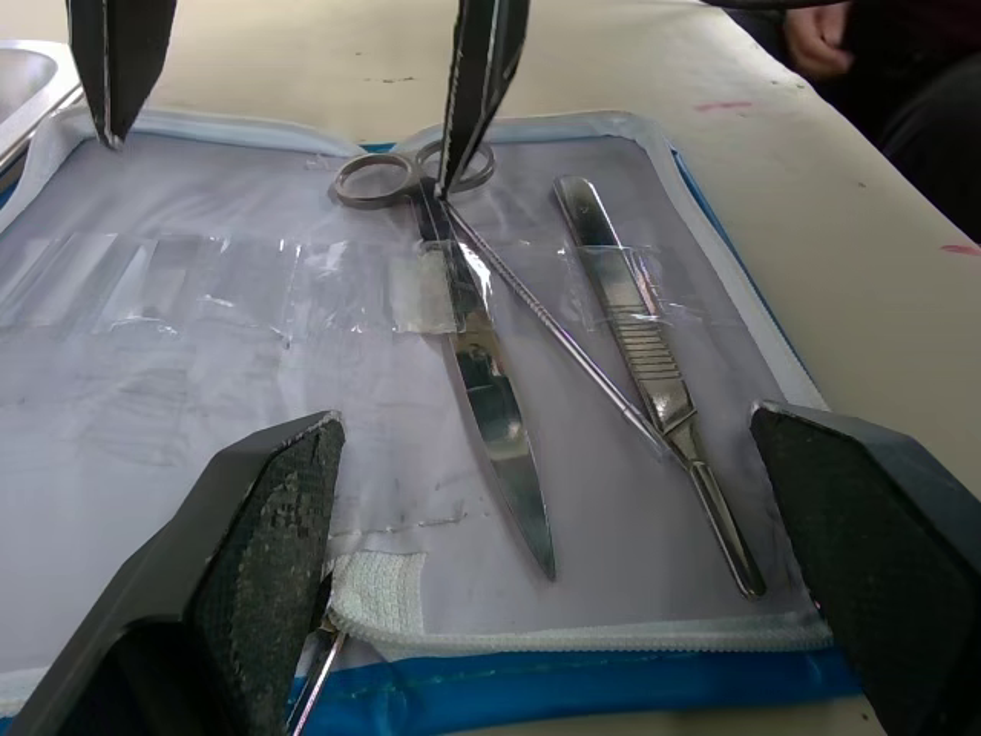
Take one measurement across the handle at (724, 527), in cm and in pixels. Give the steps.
Physical size ≈ 2.2 cm
Endpoints: (693, 462), (758, 597)
Size in pixels = √((758 − 693)² + (597 − 462)²) = 150 px
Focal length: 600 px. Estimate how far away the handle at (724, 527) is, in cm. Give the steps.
Distance from the camera = focal length × physical size / size in pixels = 600 × 2.2 / 150 = 8.8 cm
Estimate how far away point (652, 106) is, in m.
0.207
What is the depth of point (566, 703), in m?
0.074
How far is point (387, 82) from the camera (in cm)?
23.4
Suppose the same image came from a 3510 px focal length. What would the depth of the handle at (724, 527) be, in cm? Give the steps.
Distance from the camera = focal length × physical size / size in pixels = 3510 × 2.2 / 150 = 51.5 cm
